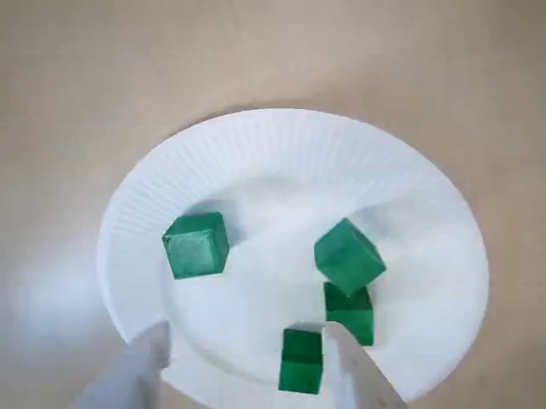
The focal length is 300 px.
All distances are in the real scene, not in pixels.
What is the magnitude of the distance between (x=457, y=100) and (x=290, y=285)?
4.12 inches

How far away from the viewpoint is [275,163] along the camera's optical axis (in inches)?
4.83

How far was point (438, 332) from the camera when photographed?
14.6 centimetres

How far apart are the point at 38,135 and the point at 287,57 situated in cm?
11.5

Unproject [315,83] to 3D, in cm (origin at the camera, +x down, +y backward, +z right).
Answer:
(-5.5, -11.7, 2.6)

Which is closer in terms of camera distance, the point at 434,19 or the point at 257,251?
the point at 434,19

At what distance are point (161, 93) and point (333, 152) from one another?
0.075 m

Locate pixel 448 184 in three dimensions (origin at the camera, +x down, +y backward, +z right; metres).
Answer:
(-0.016, -0.117, 0.078)

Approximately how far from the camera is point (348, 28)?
0.109 m

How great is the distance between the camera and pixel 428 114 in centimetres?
11.6

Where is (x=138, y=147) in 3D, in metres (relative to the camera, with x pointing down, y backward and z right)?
(-0.034, -0.132, -0.049)

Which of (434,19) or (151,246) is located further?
(151,246)

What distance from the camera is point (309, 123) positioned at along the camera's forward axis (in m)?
0.111

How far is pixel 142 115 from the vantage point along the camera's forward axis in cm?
12.7

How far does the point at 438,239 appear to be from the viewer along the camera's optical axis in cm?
12.9

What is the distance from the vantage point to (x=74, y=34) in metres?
0.118

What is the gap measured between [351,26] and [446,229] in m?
0.090

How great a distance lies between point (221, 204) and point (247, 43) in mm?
65

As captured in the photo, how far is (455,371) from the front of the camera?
0.162 m

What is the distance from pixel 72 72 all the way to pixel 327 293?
0.482ft
